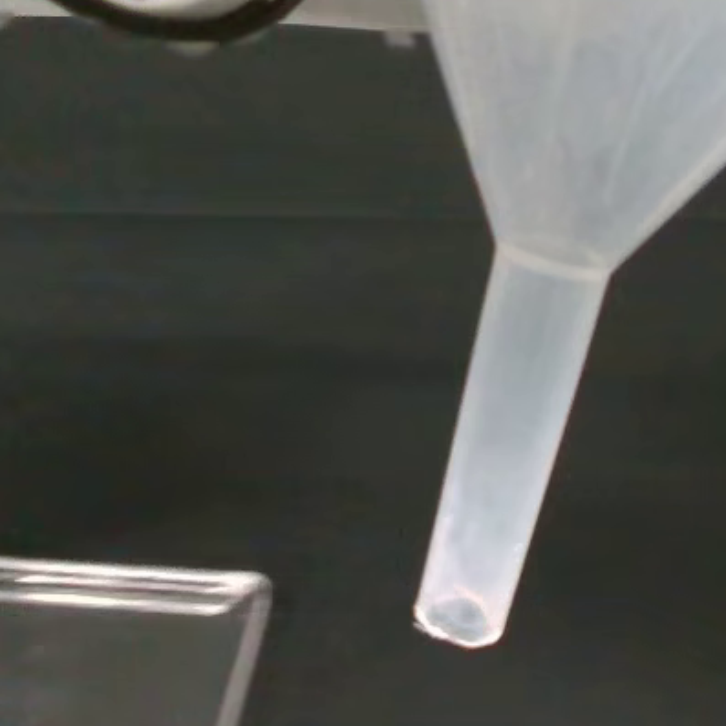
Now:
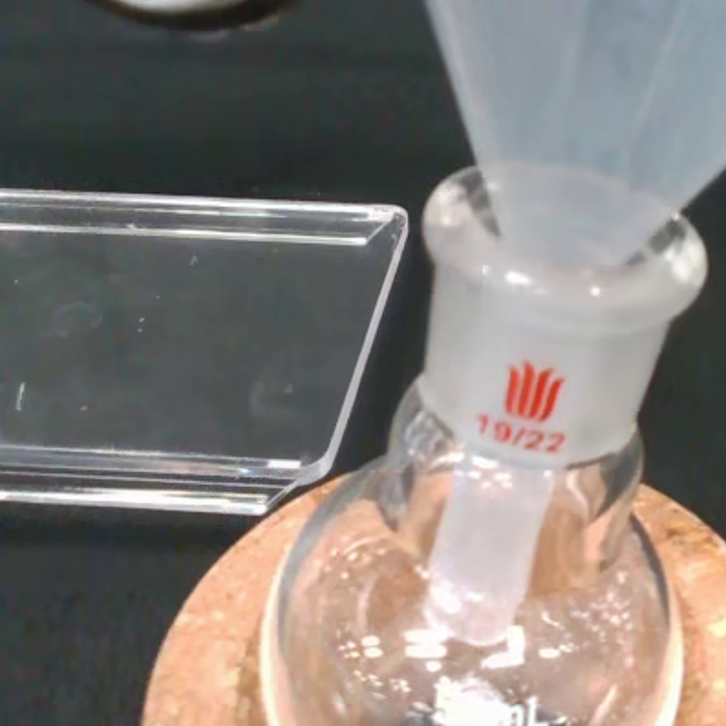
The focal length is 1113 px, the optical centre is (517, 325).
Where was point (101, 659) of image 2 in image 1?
out of view
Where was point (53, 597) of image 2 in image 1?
out of view
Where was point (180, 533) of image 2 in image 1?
out of view
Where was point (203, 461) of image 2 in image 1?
out of view
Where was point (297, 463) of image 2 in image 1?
out of view
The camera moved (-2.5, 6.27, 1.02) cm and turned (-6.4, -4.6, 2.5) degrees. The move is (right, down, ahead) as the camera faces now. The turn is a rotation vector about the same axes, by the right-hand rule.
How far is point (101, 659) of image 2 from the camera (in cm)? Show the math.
Same point in image 1: out of view, so can't triangulate
Depth ≈ 17.4 cm
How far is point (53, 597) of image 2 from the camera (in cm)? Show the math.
Same point in image 1: out of view, so can't triangulate
Depth ≈ 18.5 cm
